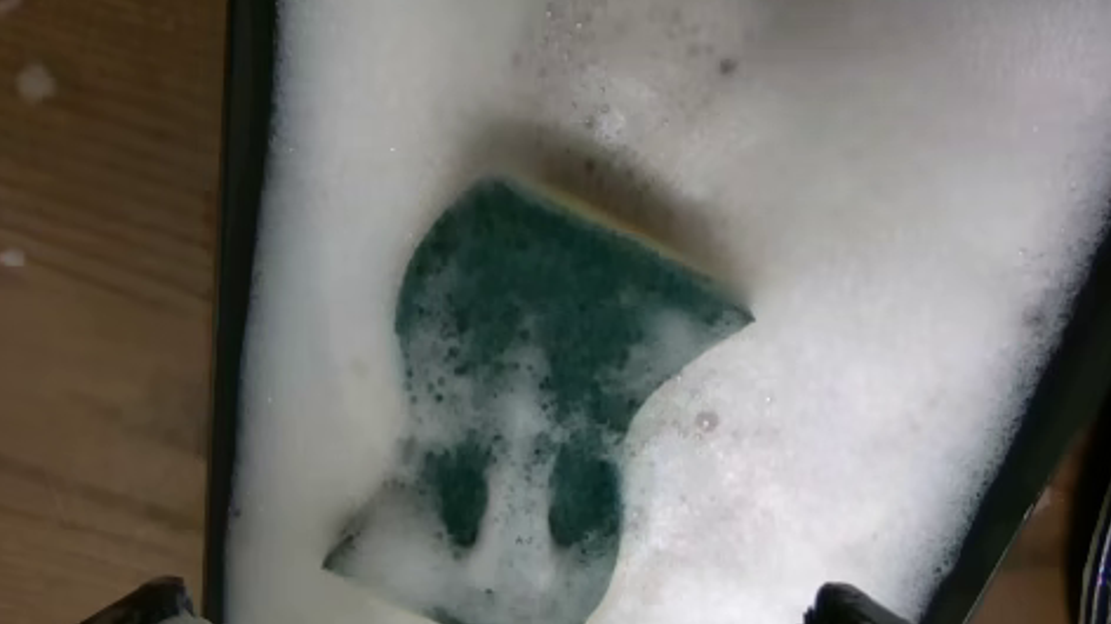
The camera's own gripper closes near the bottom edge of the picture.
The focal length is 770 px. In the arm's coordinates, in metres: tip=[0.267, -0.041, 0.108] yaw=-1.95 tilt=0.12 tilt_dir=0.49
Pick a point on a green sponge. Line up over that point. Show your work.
Green sponge: pixel (542, 408)
Going straight down, the gripper lands at: (534, 338)
Offset right in the image ≈ 0.002 m
Offset up in the image ≈ -0.020 m
Image right, in the arm's axes = (cos(yaw), sin(yaw)) = (cos(-1.95), sin(-1.95)) = (-0.370, -0.929)
Image up, in the arm's axes = (-sin(yaw), cos(yaw)) = (0.929, -0.370)
Move = offset right * image right + offset up * image up = 0.002 * (-0.370, -0.929) + (-0.020) * (0.929, -0.370) = (-0.019, 0.006) m
New position = tip + move = (0.267, -0.041) + (-0.019, 0.006) = (0.248, -0.035) m
Distance to move = sqrt((-0.019)^2 + 0.006^2) = 0.01992 m
Lined up before the move (within 0.02 m)? 0.01992 < 0.02, so yes
